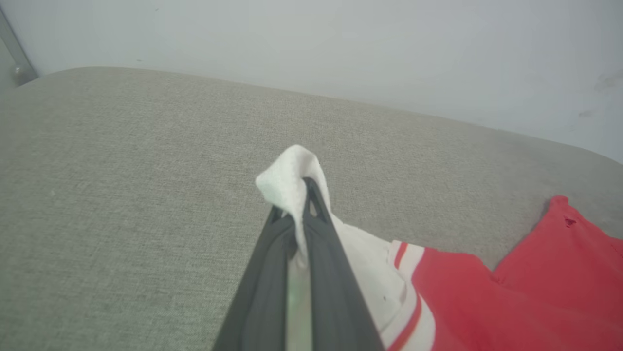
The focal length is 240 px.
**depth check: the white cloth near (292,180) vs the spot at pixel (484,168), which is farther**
spot at pixel (484,168)

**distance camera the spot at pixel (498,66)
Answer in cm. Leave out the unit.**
52.3

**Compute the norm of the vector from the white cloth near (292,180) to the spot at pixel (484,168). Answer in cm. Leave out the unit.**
31.1

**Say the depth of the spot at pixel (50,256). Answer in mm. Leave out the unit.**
143

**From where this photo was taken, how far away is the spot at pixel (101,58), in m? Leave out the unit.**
0.532

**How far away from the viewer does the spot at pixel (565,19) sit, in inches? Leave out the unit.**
17.9

